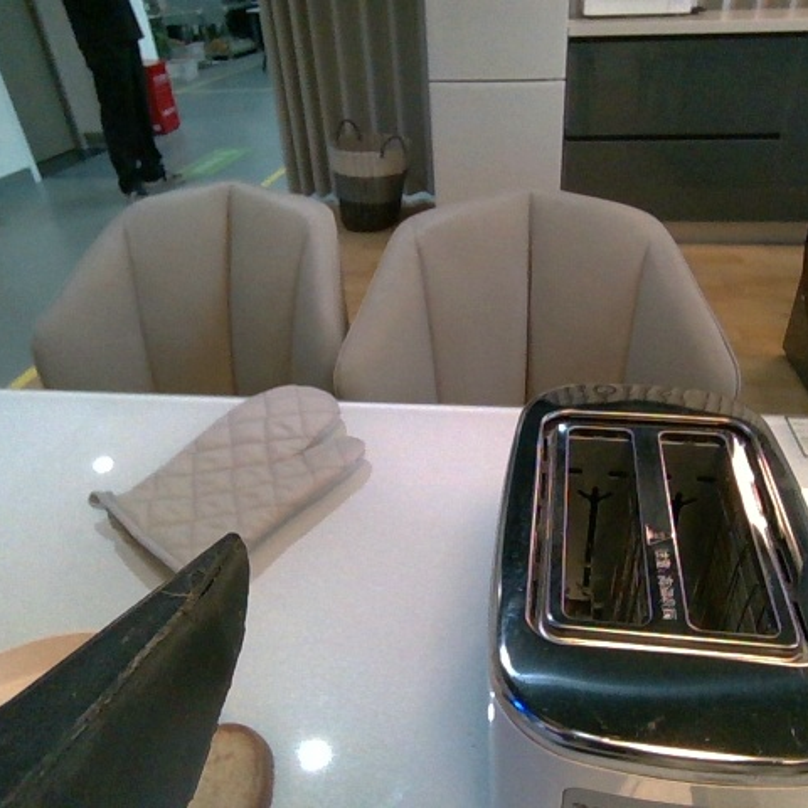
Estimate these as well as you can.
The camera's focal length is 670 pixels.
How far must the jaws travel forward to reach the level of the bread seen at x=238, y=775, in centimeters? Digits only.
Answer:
14.1
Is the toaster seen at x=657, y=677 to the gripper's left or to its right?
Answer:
right
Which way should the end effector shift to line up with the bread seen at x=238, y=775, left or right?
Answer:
left
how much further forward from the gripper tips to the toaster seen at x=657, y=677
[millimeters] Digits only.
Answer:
95
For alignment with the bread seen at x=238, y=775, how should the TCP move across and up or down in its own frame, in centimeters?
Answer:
left 13.6 and down 28.8
